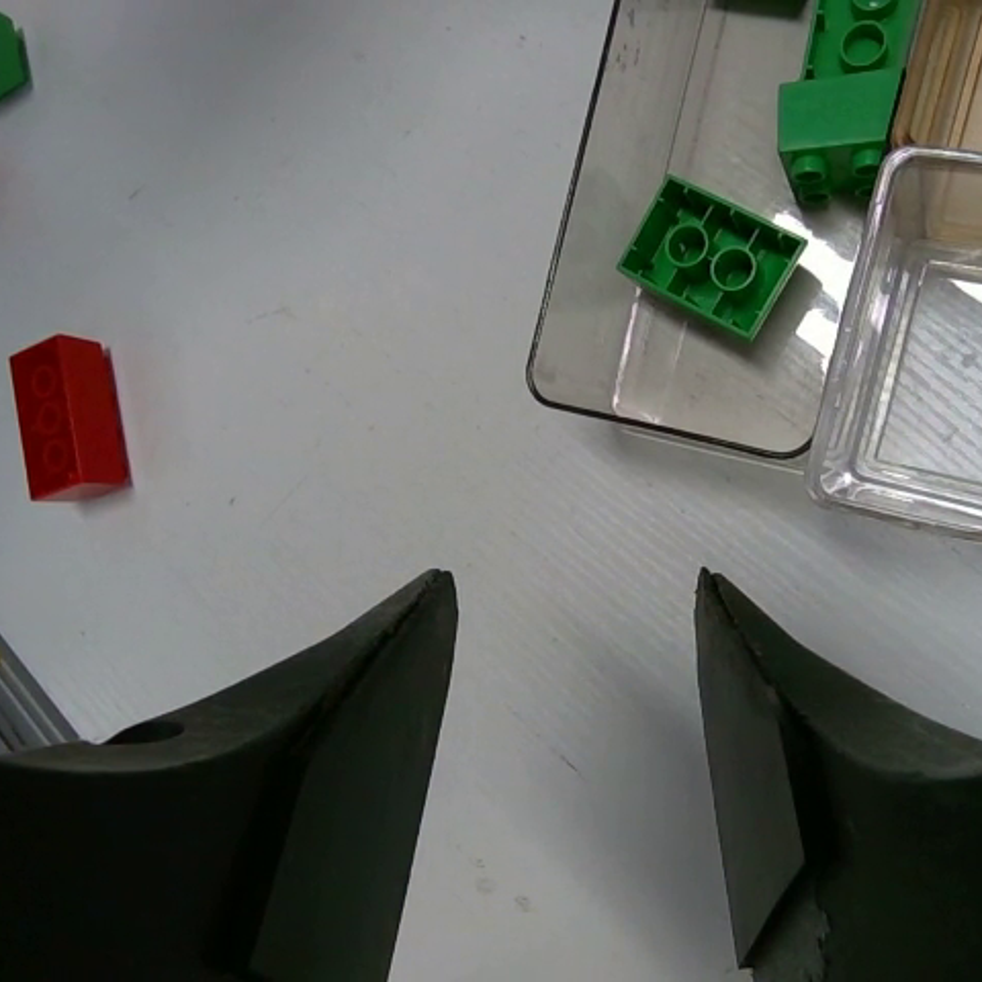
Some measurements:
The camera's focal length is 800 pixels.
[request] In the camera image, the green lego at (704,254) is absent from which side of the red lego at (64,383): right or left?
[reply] Left.
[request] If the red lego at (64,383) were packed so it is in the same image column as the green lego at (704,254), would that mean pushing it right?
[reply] Yes.
